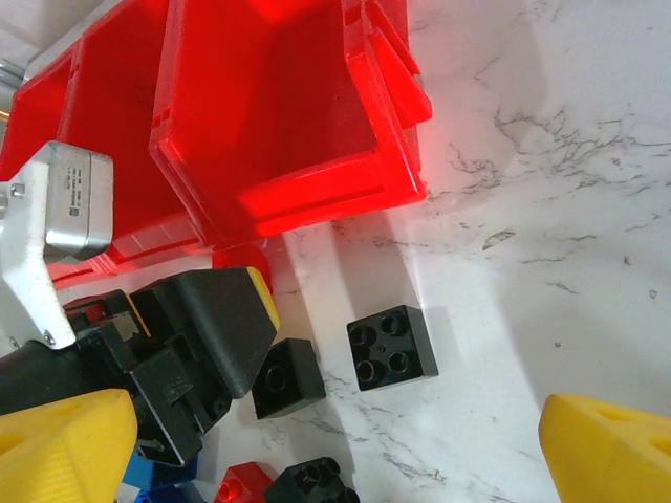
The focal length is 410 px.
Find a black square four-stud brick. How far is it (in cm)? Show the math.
Location: (390, 349)
Edge pixels: (352, 356), (427, 338)
Size in the image = sqrt((427 - 352)**2 + (356 - 338)**2) = 77 px
Actual size ~ 3.5 cm
Distance from the camera = focal length * actual size / size in the image = 410 * 3.5 / 77 = 18.6 cm
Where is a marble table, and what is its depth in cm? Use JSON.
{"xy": [545, 232], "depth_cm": 17.4}
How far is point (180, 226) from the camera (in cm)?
24.8
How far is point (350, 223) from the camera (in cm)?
23.1
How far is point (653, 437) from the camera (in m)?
0.070
